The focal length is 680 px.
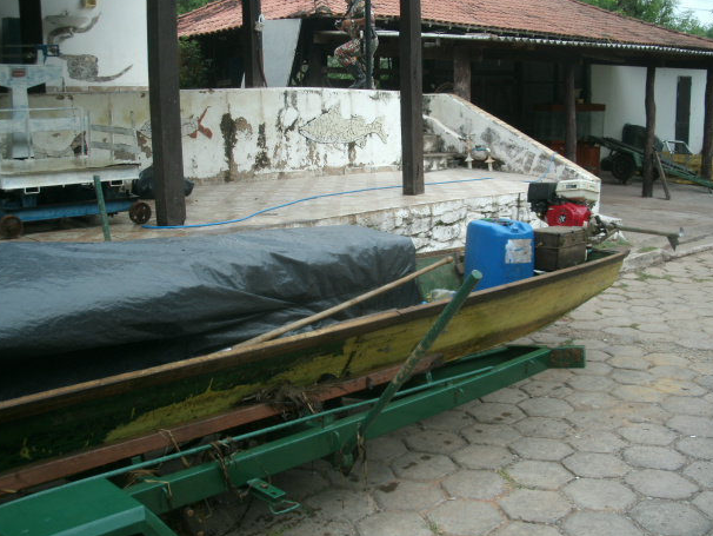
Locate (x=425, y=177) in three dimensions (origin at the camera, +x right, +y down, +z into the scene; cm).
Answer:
(96, -126, 943)

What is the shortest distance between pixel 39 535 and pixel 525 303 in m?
2.84

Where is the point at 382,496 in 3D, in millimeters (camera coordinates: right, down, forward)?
(128, 1101, 3278)

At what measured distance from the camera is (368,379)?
3.30m

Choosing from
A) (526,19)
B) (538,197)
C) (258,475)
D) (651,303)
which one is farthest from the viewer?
(526,19)

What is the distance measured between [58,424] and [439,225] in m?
5.27

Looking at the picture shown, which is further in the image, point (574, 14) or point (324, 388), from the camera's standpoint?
point (574, 14)

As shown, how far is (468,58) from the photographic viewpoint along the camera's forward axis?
11.8 m

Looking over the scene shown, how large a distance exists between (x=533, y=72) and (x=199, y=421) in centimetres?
1748

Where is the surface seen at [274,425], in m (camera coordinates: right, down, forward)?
(-0.36, 0.69, 2.97)

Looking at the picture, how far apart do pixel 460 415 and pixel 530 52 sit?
1083 centimetres

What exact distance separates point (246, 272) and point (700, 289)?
5.65 m

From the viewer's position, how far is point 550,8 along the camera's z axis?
1800 centimetres

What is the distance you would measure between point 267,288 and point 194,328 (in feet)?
1.43

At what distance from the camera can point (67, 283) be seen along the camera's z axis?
2.63 meters

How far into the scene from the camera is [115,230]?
5.64 meters

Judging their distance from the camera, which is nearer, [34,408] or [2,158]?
[34,408]

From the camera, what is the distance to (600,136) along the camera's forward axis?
716 inches

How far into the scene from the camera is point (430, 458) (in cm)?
365

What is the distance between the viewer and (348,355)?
10.6 feet

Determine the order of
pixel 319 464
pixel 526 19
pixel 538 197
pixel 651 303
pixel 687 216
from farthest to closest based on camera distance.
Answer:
1. pixel 526 19
2. pixel 687 216
3. pixel 651 303
4. pixel 538 197
5. pixel 319 464

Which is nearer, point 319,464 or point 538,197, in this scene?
point 319,464

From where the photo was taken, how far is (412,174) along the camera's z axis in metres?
7.45
